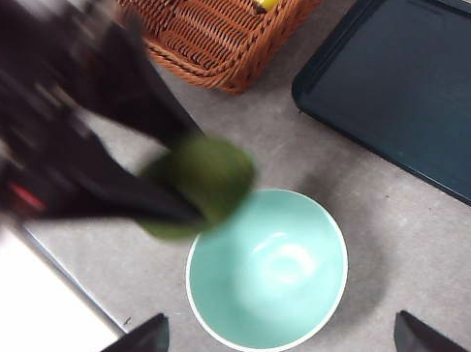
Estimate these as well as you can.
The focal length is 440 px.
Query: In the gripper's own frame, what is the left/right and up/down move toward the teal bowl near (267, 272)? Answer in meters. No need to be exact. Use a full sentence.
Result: The in-plane displacement from the gripper axis to the teal bowl near (267, 272) amounts to 0.01 m left and 0.10 m down.
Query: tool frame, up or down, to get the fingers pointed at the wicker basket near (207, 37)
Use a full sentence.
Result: In the gripper frame, the vertical direction toward the wicker basket near (207, 37) is up.
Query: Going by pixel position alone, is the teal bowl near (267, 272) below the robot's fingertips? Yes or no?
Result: No.
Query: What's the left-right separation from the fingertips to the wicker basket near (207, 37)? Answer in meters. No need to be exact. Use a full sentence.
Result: Measured sideways from the fingers, the position of the wicker basket near (207, 37) is 0.08 m left.
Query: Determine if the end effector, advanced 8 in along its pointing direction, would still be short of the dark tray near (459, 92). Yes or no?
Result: yes
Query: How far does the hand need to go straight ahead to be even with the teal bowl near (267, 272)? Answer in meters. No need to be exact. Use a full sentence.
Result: The teal bowl near (267, 272) lies ahead of the gripper tips, along the gripper axis, by 0.22 m.
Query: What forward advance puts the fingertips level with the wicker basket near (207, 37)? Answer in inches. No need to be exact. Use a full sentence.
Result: The gripper's remaining advance to be level with the wicker basket near (207, 37) is 16 in.
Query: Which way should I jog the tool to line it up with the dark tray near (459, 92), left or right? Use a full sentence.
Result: To center on the dark tray near (459, 92), the arm must translate right.
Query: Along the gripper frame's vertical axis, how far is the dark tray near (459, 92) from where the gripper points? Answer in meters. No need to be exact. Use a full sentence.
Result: The up/down offset of the dark tray near (459, 92) from the tool axis, in the gripper's frame, is 0.04 m up.
